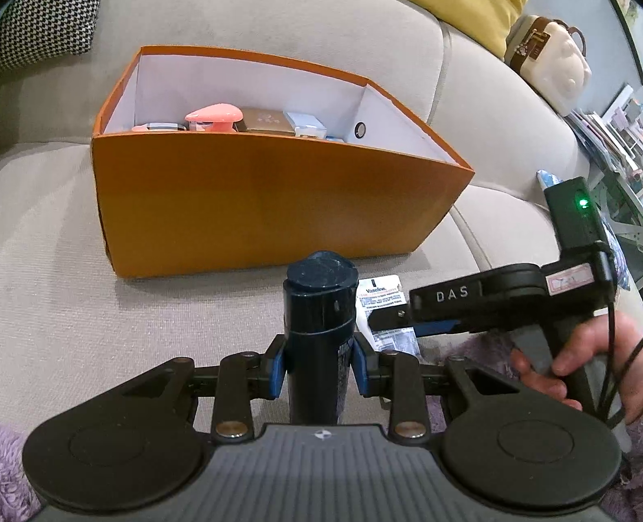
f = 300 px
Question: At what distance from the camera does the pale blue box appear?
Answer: Approximately 33.2 centimetres

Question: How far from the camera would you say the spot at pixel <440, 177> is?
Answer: Approximately 23.5 centimetres

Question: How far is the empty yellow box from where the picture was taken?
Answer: Not found

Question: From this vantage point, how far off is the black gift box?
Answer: Not in the image

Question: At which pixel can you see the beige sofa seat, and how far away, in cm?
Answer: <68, 290>, 17.3 centimetres

